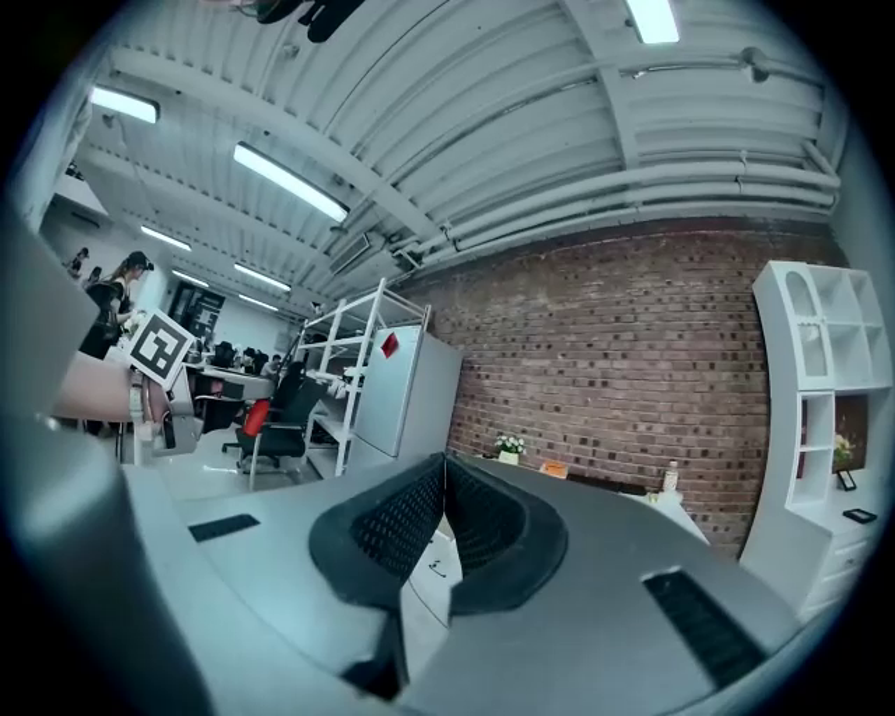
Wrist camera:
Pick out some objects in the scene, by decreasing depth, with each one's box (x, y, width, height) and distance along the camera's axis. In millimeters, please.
1. black office chair: [221, 362, 84, 105], 1813 mm
2. black office chair: [236, 380, 93, 109], 1349 mm
3. white refrigerator: [348, 326, 113, 144], 1269 mm
4. potted white flower: [495, 435, 31, 29], 1241 mm
5. orange box: [540, 460, 28, 20], 1074 mm

